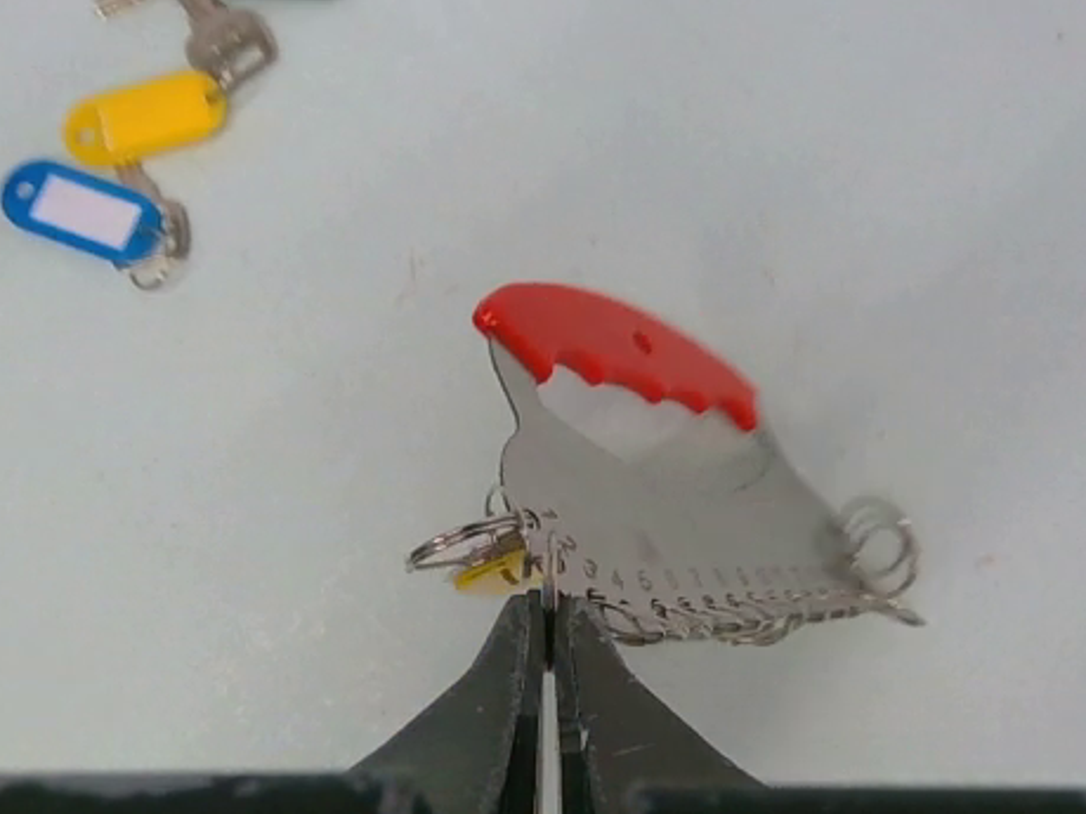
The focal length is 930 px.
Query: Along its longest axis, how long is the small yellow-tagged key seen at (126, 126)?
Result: 4.9 cm
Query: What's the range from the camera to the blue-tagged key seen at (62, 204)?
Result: 26.9 cm
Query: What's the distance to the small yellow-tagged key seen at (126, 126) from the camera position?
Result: 27.0 cm
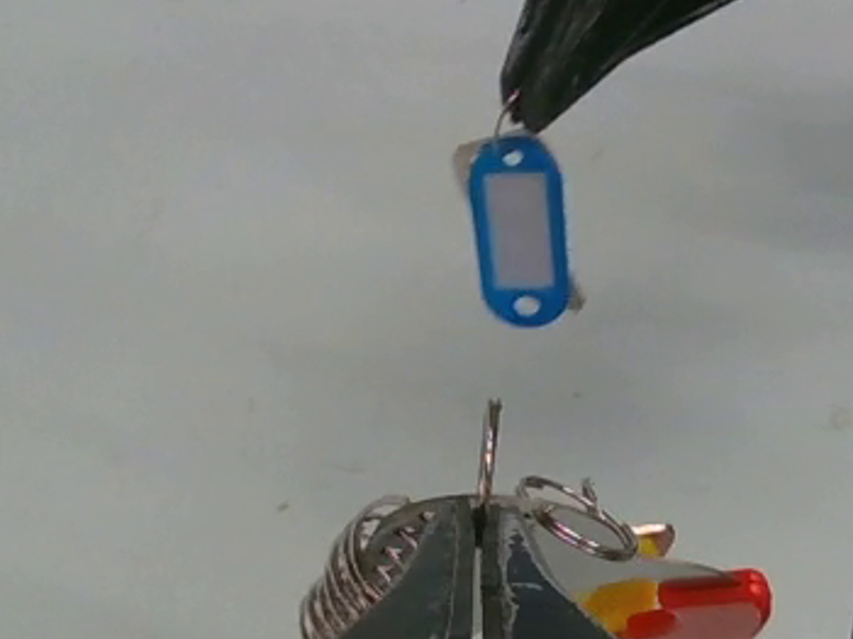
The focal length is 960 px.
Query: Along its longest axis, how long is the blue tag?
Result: 4.7 cm
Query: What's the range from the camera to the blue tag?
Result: 21.8 cm
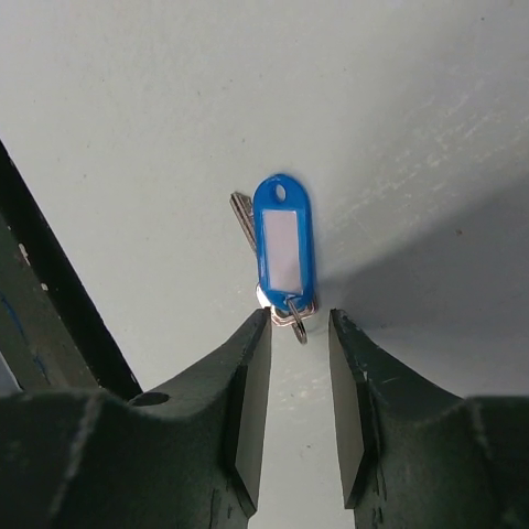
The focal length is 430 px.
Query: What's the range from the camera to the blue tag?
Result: 14.9 cm
